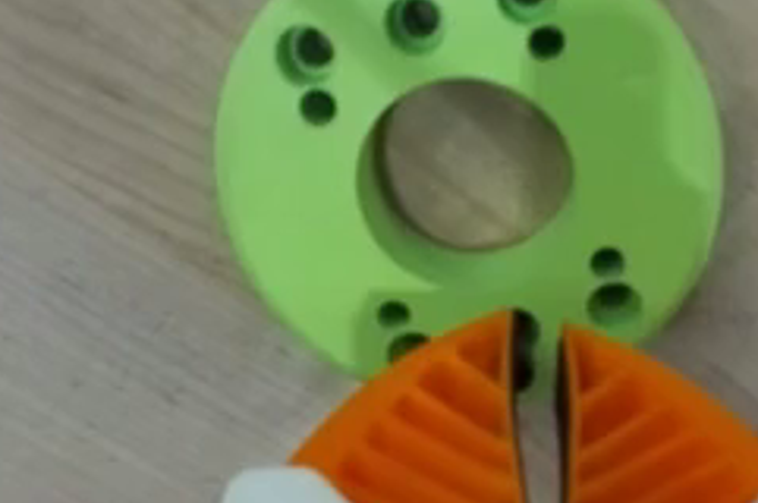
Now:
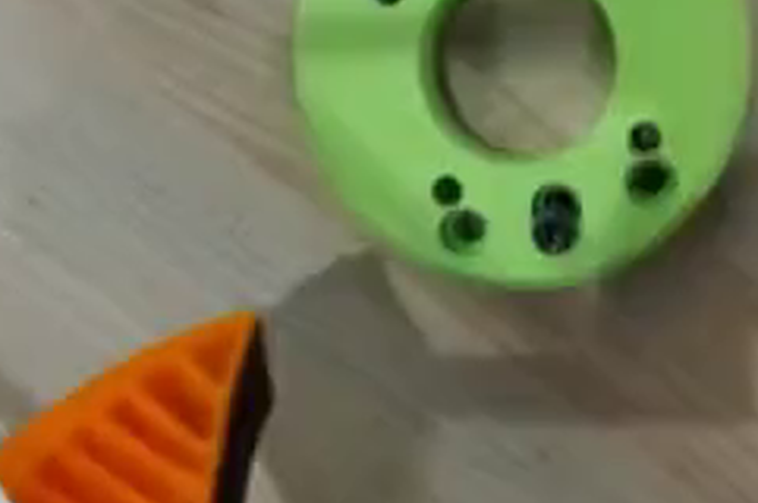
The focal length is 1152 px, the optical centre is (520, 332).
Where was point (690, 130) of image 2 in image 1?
[653, 254]
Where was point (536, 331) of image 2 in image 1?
hidden
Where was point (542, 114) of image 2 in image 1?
[492, 210]
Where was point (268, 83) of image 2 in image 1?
[188, 174]
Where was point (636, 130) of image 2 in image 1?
[595, 247]
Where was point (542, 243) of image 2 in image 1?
hidden
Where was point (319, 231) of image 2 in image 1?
[253, 323]
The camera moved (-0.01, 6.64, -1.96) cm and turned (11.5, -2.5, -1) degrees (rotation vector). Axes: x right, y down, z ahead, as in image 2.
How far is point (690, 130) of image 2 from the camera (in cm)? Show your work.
In image 1: (653, 254)
Lens distortion: small
Without the rotation = (653, 254) rotated by (-11.5, 2.5, 1) degrees = (705, 489)
Disparity in y = 489 - 130 = 359 px
Pixels from centre = 489 - 332 = 157 px
Depth = (focal length * move down - pixels from centre * move ahead) / disparity = (1152 * 6.64 - 157 * (-1.96)) / 359 = (7649.28 - (-307.72)) / 359 = 7957 / 359 = 22.2 cm
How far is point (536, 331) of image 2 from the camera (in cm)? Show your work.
In image 1: hidden, so can't triangulate
Estimated depth ~ 25.0 cm
